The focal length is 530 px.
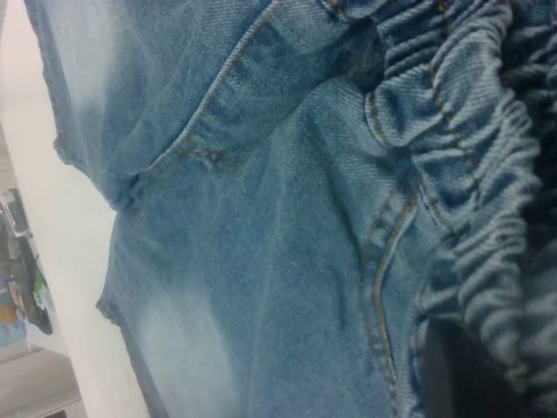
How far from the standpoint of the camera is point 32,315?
84.83 inches

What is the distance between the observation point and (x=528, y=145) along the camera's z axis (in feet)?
0.425

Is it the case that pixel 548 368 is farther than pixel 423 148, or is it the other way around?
pixel 423 148

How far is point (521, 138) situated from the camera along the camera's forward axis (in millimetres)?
130

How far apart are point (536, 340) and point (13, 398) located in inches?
139.39

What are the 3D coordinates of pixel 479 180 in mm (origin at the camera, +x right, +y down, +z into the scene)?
(54, -9, 141)

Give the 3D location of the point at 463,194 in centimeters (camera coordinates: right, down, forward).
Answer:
(5.2, -0.6, 14.6)

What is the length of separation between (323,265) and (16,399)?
3438 mm

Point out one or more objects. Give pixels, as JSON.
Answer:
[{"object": "ruffled band", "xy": [471, 200]}]

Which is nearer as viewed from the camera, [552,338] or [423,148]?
[552,338]

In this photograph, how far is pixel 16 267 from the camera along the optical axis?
2.229 metres

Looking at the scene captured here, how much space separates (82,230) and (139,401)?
0.654 feet

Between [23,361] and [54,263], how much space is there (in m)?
2.730

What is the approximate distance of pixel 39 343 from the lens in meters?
2.382

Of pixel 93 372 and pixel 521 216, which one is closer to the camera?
pixel 521 216

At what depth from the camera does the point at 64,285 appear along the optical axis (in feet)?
2.537

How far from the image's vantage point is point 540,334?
0.112 metres

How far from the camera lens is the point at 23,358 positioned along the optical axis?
314.5 centimetres
